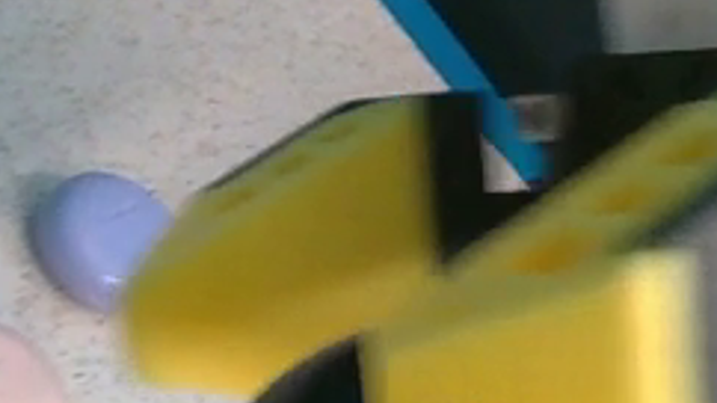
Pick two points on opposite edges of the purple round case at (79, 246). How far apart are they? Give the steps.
Physical size ≈ 4.3 cm
Opposite edges: (54, 286), (124, 179)
Size in pixels = √((124 - 54)² + (286 - 179)²) = 128 px
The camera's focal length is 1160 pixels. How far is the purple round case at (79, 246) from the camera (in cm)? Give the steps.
Distance = focal length · physical size / size in pixels = 1160 · 4.3 / 128 = 39.0 cm
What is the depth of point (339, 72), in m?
0.563
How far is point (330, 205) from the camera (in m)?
0.189
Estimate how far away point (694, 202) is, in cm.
12.0
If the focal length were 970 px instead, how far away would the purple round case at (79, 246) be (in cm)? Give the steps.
Distance = focal length · physical size / size in pixels = 970 · 4.3 / 128 = 32.6 cm
